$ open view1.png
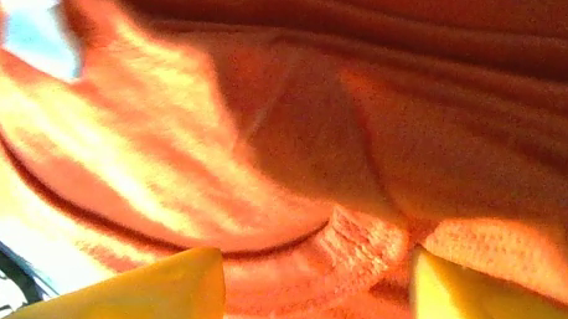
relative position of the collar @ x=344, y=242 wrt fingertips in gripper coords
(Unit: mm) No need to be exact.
right 5 mm, then up 4 mm, then forward 3 mm
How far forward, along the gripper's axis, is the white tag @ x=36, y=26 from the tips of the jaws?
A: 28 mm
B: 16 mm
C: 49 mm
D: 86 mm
A
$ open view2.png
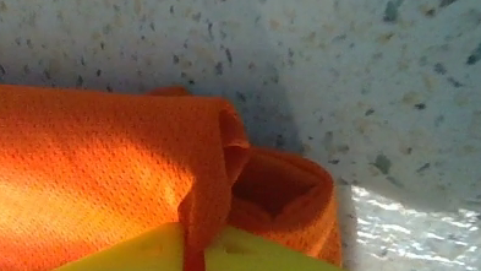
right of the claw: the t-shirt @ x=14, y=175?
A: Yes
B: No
B
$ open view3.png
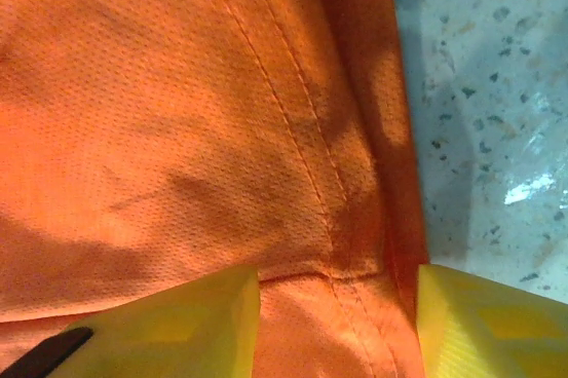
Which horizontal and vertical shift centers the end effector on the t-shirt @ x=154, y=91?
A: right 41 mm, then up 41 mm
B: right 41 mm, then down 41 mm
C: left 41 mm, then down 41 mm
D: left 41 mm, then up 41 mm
D
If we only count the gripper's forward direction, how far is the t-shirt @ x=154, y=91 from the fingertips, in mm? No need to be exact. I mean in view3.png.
17 mm
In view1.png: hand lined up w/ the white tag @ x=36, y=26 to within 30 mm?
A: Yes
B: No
B
